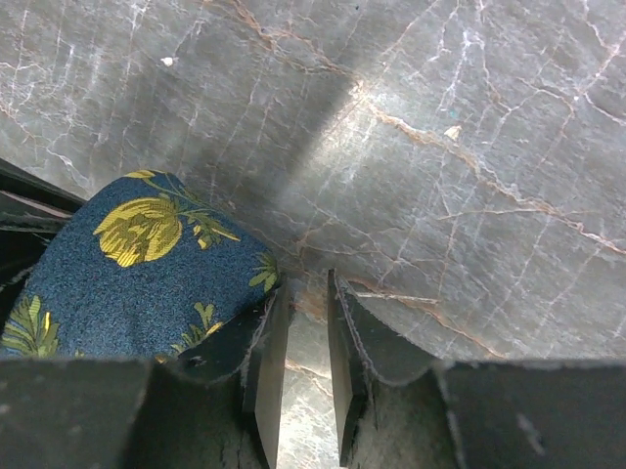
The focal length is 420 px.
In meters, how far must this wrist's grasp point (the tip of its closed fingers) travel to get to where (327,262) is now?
0.011

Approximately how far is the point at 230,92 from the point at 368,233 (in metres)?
0.071

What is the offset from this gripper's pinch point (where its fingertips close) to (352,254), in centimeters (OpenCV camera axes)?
(1.6, -1.0, 0.0)

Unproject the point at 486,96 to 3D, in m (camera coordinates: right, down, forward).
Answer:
(0.053, -0.042, 0.129)

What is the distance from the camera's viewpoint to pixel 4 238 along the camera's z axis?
0.114 meters

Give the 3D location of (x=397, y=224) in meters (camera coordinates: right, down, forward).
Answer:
(0.029, -0.003, 0.143)

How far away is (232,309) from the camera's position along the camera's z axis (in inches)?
4.22

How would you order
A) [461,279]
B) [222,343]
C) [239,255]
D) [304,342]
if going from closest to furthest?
1. [222,343]
2. [239,255]
3. [461,279]
4. [304,342]

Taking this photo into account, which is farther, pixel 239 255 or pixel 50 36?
pixel 50 36

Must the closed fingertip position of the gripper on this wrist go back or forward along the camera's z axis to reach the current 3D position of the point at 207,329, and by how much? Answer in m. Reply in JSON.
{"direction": "back", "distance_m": 0.046}

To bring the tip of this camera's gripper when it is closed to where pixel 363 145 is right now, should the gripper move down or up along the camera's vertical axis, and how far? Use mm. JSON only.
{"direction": "up", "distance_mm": 47}

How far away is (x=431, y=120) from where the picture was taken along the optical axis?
134mm

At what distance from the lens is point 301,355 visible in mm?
163

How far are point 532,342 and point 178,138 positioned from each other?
145 mm

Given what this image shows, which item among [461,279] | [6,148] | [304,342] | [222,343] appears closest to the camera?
[222,343]

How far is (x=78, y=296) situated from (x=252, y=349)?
55mm

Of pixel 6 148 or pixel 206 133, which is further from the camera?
pixel 6 148

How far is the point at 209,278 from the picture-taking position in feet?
0.358

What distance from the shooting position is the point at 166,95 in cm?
16.0

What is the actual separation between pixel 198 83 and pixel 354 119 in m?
0.060

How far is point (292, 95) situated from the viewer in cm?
14.6

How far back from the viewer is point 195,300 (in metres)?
0.106

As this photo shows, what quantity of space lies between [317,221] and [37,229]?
8.6cm

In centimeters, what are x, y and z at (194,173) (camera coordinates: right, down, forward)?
(-4.6, -2.3, 16.2)

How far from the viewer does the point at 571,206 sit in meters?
0.127

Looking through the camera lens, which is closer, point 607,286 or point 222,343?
point 222,343

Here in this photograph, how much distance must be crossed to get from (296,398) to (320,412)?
11mm
